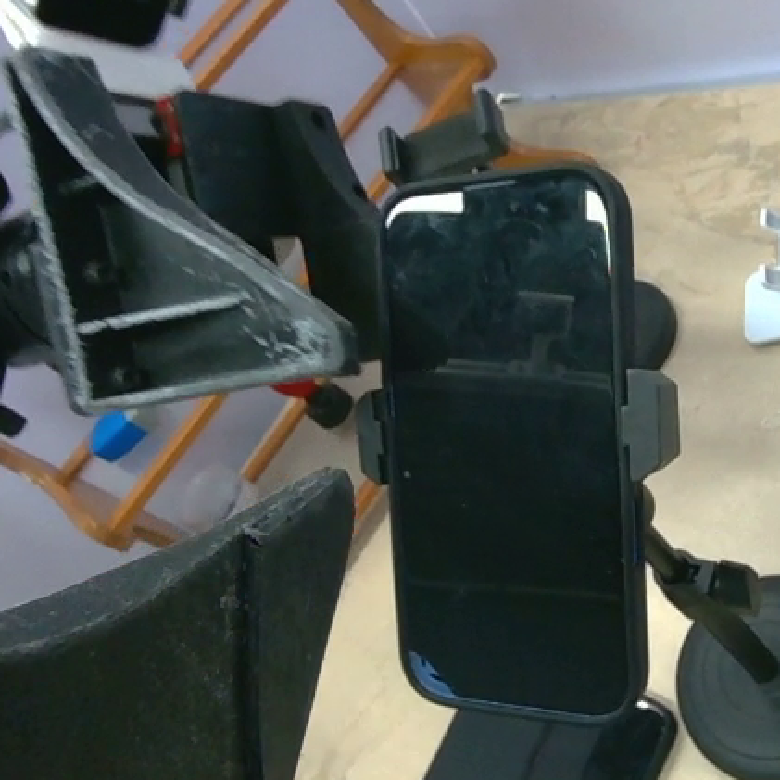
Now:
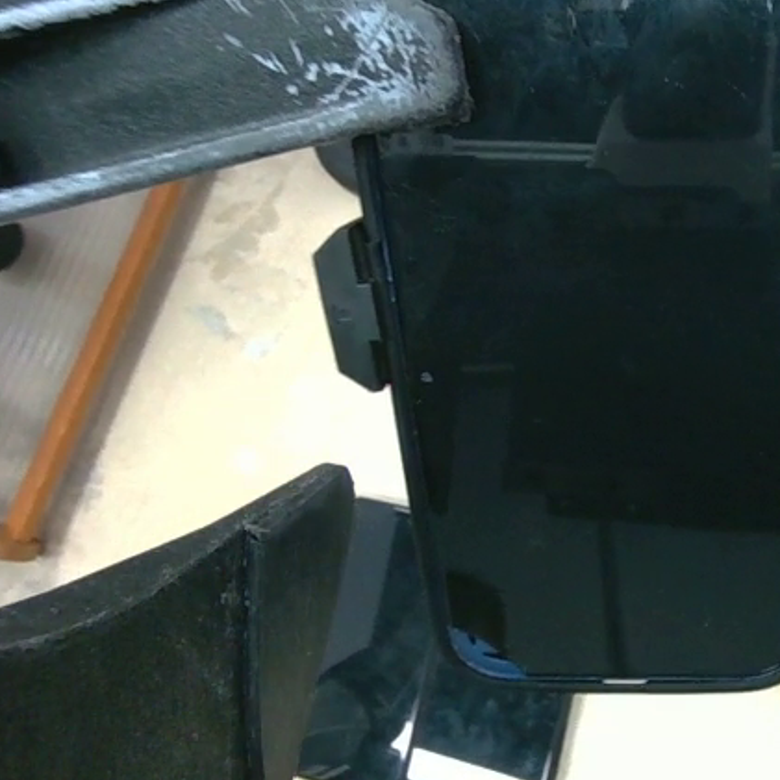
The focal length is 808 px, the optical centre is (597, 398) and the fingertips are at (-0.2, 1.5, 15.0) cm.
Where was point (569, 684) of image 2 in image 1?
[485, 707]
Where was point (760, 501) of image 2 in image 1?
[596, 570]
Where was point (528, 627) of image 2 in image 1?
[460, 658]
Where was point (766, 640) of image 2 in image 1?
[603, 684]
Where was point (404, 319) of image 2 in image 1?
[397, 441]
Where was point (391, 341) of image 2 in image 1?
[389, 455]
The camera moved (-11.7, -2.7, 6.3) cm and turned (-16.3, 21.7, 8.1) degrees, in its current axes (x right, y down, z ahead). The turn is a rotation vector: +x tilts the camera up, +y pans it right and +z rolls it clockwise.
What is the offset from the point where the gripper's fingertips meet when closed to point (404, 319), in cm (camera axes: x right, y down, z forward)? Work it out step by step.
In image 1: (397, 441)
Lens distortion: small
With the camera's turn undone = (397, 441) rotated by (16.3, -21.7, -8.1) degrees = (0, 251)
Parallax in x = 0 - 404 = -404 px
Pixels from centre = 0 - 597 = -597 px
Depth = (focal length * move right - pixels from centre * move ahead) / parallax = (808 * (-11.7) - (-597) * 6.3) / (-404) = (-9453.6 - (-3761.1)) / (-404) = -5692.5 / (-404) = 14.1 cm
Right of the camera = (x - centre x) * depth / focal length = (404 - 597) * 14.1 / 808 = -3.4 cm
Down from the camera = (y - centre y) * depth / focal length = (319 - 398) * 14.1 / 808 = -1.4 cm
From the fingertips = (right, down, depth) - fingertips = (-3.4, -1.4, 14.1) - (-0.2, 1.5, 15.0) = (-3.2, -2.9, -0.9) cm
Between the fingers? no
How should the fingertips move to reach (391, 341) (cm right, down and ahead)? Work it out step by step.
In image 1: (389, 455)
Lens distortion: small
With the camera's turn undone = (389, 455) rotated by (16.3, -21.7, -8.1) degrees = (-6, 269)
Parallax in x = -6 - 391 = -397 px
Pixels from centre = -6 - 597 = -603 px
Depth = (focal length * move right - pixels from centre * move ahead) / parallax = (808 * (-11.7) - (-603) * 6.3) / (-397) = (-9453.6 - (-3798.9)) / (-397) = -5654.7 / (-397) = 14.2 cm
Right of the camera = (x - centre x) * depth / focal length = (391 - 597) * 14.2 / 808 = -3.6 cm
Down from the camera = (y - centre y) * depth / focal length = (341 - 398) * 14.2 / 808 = -1.0 cm
From the fingertips = (right, down, depth) - fingertips = (-3.6, -1.0, 14.2) - (-0.2, 1.5, 15.0) = (-3.4, -2.5, -0.8) cm
Between the fingers? no
